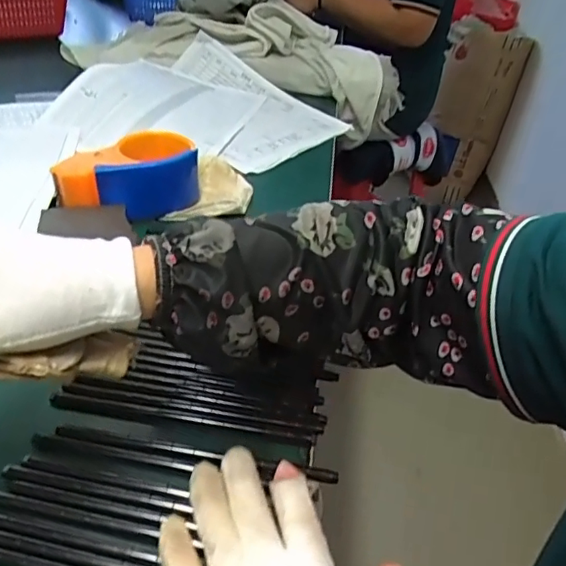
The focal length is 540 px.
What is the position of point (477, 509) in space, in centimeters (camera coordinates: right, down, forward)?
(21.9, 25.5, 63.1)

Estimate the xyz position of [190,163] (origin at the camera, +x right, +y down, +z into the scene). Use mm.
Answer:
(-94, -121, 538)

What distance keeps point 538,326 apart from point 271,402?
0.594 ft

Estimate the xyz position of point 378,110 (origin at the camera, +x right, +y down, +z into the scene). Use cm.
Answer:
(15.7, -28.4, 88.3)

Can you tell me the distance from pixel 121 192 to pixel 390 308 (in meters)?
0.310

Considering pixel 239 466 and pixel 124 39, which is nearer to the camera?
pixel 239 466

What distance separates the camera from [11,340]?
0.747 ft

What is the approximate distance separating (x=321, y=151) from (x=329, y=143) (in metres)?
0.032

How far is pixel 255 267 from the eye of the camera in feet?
0.913

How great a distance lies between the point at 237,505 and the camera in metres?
0.296

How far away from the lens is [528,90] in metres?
2.509

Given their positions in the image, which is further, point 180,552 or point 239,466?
point 239,466

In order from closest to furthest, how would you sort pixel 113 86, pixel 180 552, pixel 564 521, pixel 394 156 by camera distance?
1. pixel 564 521
2. pixel 180 552
3. pixel 113 86
4. pixel 394 156

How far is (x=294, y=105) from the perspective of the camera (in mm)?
812

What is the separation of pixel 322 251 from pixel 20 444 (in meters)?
0.217

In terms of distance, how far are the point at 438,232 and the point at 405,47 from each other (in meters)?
1.133

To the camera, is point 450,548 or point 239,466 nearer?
point 239,466

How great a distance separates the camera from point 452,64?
2370mm

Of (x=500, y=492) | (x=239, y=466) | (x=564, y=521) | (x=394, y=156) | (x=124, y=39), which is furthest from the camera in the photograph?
(x=394, y=156)

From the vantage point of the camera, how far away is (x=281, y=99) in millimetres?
822

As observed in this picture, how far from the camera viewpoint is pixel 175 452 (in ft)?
1.087

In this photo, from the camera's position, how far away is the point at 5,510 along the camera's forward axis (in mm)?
293

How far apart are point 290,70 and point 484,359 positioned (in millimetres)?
692
